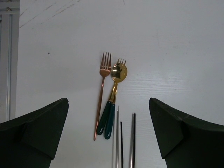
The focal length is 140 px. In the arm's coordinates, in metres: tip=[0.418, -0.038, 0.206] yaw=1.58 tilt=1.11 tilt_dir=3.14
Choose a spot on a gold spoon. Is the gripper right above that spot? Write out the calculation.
Gold spoon: pixel (118, 73)
Where the gripper would land: (108, 108)
Offset right in the image ≈ 0.025 m
Offset up in the image ≈ 0.088 m
Image right, in the arm's axes = (cos(yaw), sin(yaw)) = (cos(1.58), sin(1.58)) = (-0.009, 1.000)
Image up, in the arm's axes = (-sin(yaw), cos(yaw)) = (-1.000, -0.009)
Move = offset right × image right + offset up × image up = 0.025 × (-0.009, 1.000) + 0.088 × (-1.000, -0.009) = (-0.088, 0.024) m
Target = tip + move = (0.418, -0.038) + (-0.088, 0.024) = (0.330, -0.014) m
Distance to move = √((-0.088)² + 0.024²) = 0.091 m
Lined up (within 0.02 m)? 0.091 ≥ 0.02, so no
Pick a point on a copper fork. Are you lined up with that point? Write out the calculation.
Copper fork: pixel (101, 87)
Where the gripper would land: (108, 108)
Offset right in the image ≈ -0.017 m
Offset up in the image ≈ 0.052 m
Image right, in the arm's axes = (cos(yaw), sin(yaw)) = (cos(1.58), sin(1.58)) = (-0.009, 1.000)
Image up, in the arm's axes = (-sin(yaw), cos(yaw)) = (-1.000, -0.009)
Move = offset right × image right + offset up × image up = -0.017 × (-0.009, 1.000) + 0.052 × (-1.000, -0.009) = (-0.052, -0.017) m
Target = tip + move = (0.418, -0.038) + (-0.052, -0.017) = (0.366, -0.055) m
Distance to move = √((-0.052)² + (-0.017)²) = 0.055 m
Lined up (within 0.02 m)? 0.055 ≥ 0.02, so no
